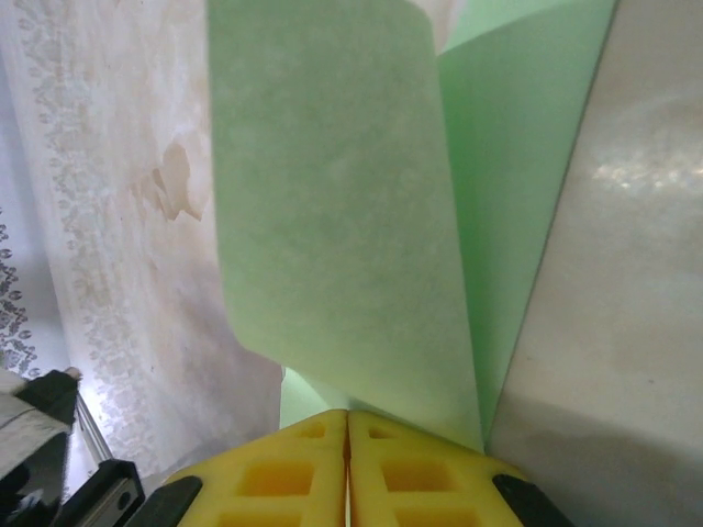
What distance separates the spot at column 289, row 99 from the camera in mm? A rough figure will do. ~68 mm
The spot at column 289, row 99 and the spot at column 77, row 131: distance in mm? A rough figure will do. ~269 mm
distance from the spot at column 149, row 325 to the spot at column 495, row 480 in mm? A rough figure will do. ~206 mm
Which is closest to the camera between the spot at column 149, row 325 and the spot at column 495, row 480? the spot at column 495, row 480
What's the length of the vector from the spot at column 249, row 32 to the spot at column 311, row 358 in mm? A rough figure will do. ~58 mm
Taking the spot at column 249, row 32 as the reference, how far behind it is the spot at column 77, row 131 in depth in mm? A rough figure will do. ~204 mm
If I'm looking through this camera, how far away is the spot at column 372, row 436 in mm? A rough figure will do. ~78 mm
